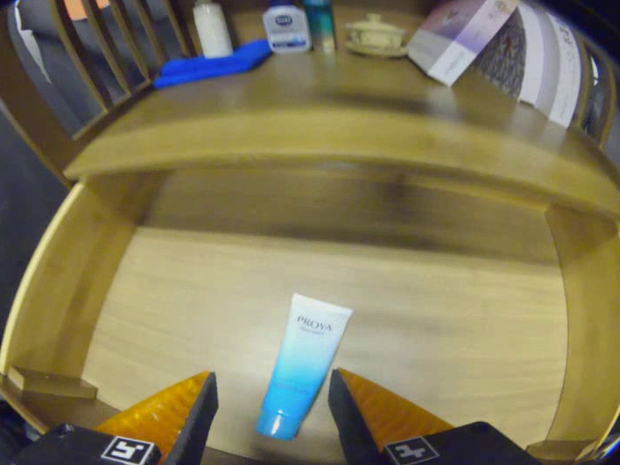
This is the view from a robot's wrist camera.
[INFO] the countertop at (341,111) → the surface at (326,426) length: 26.5 cm
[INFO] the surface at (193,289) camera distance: 22.9 cm
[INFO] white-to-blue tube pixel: (304,363)
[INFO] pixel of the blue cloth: (211,66)
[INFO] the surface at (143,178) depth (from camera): 28.0 cm
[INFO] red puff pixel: No red puff in this image
